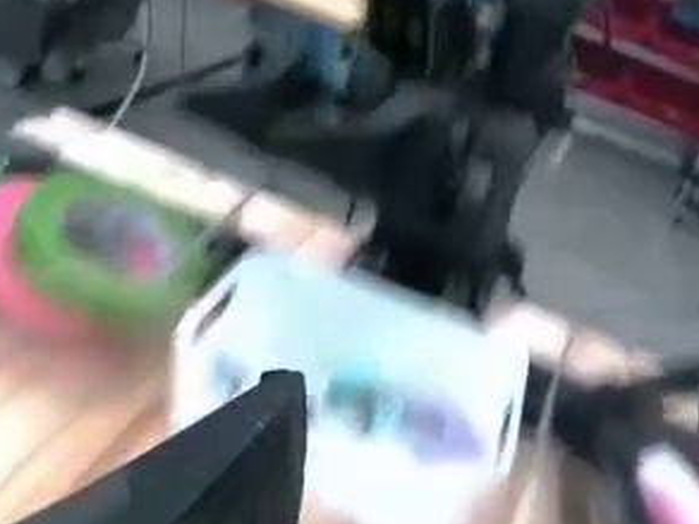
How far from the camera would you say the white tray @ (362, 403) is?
I'd estimate 0.53 metres.
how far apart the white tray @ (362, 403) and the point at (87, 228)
Roughly 0.21 metres in a straight line.
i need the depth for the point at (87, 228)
Maybe 0.53 metres.
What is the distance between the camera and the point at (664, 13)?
About 4.01 metres.
